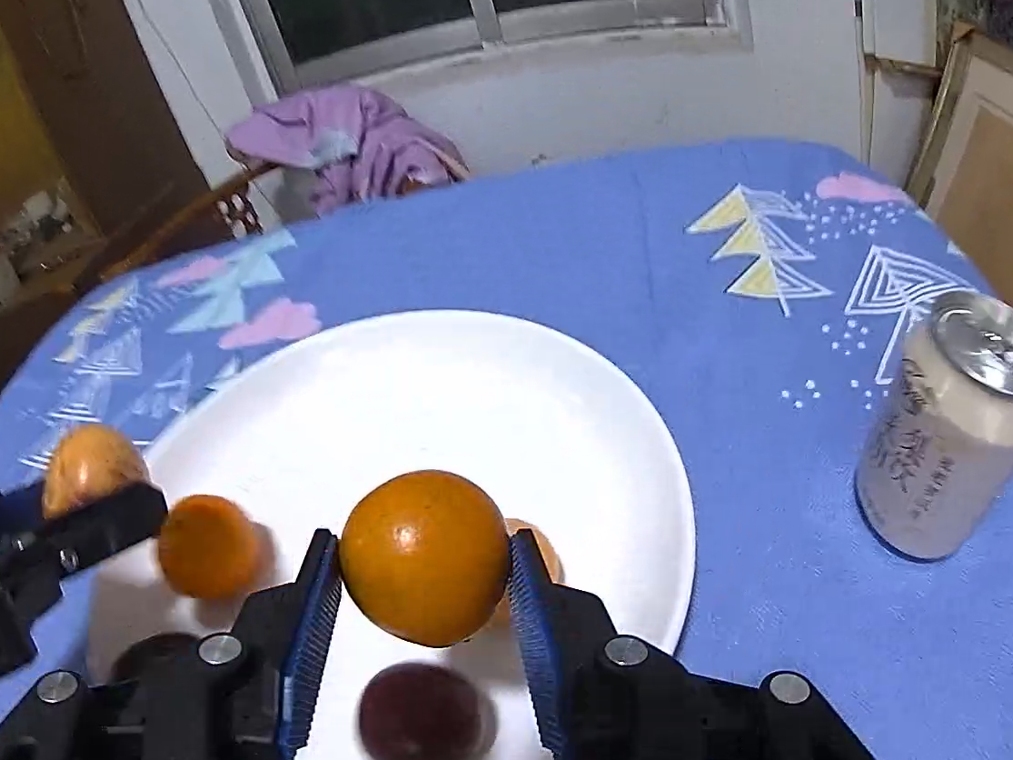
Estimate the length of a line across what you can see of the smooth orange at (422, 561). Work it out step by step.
Real size ~ 3.7 cm
Edges: (403, 640), (445, 471)
Size in pixels = sqrt((445 - 403)**2 + (640 - 471)**2) = 174 px
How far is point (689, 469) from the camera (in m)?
0.220
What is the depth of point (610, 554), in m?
0.194
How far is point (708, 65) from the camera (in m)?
0.925
